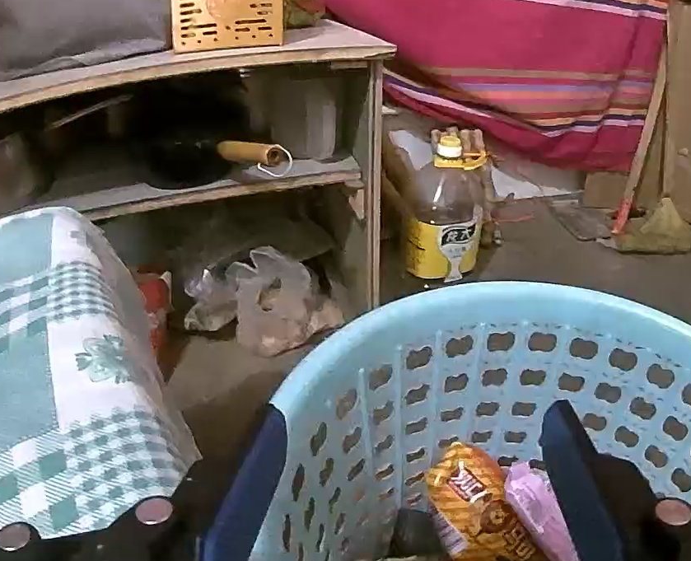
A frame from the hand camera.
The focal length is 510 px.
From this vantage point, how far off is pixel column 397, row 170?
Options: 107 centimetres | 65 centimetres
107 centimetres
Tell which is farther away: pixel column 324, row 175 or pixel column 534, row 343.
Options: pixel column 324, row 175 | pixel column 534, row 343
pixel column 324, row 175
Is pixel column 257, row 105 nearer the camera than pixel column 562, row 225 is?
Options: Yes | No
Yes
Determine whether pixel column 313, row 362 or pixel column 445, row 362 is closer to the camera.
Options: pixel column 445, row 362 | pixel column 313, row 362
pixel column 313, row 362
